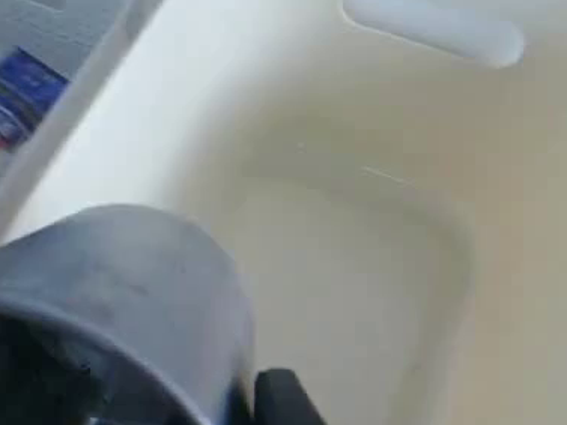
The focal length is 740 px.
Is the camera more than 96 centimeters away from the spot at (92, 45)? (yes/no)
No
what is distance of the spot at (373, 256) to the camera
From the viewpoint of this photo, the spot at (373, 256) is 36.6 centimeters away.
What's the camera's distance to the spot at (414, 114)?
The spot at (414, 114) is at a depth of 34.6 centimeters.
